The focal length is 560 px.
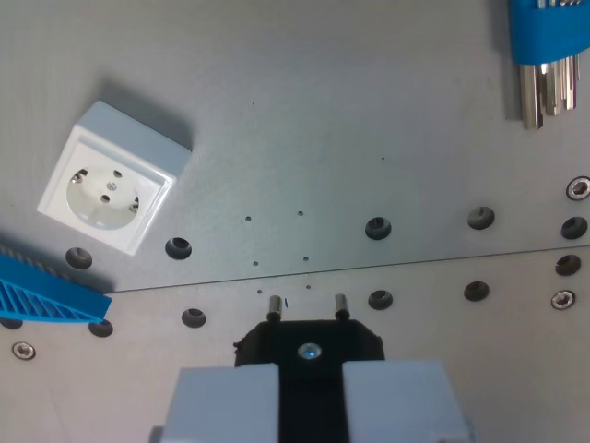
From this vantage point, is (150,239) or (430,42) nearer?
(430,42)

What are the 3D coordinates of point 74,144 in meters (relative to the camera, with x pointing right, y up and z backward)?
(-0.120, 0.042, -0.305)

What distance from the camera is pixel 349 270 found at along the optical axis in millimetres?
400

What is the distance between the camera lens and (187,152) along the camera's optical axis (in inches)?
13.84

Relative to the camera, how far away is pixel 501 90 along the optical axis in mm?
343

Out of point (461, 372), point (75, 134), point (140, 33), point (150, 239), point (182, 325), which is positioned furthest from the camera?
point (461, 372)

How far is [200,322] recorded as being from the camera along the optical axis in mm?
418

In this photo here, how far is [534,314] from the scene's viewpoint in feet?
1.383

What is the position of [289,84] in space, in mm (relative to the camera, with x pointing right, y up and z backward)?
(-5, 83, -339)

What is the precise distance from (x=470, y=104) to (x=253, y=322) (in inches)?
8.42

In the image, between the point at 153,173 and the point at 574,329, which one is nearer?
the point at 153,173

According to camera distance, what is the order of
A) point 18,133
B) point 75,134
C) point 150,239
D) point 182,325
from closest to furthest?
point 75,134, point 18,133, point 150,239, point 182,325

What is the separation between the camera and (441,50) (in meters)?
0.332

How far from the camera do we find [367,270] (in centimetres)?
40.0

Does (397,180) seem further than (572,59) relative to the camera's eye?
Yes

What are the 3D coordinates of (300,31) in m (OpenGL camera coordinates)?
(0.001, 0.109, -0.326)

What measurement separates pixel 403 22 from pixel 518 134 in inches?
4.05

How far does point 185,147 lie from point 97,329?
161 mm

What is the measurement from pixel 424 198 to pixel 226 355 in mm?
191

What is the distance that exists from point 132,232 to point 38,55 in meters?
0.115

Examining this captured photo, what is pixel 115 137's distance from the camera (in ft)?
1.033

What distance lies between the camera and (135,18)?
0.322 metres

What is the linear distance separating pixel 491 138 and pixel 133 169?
21.9 cm
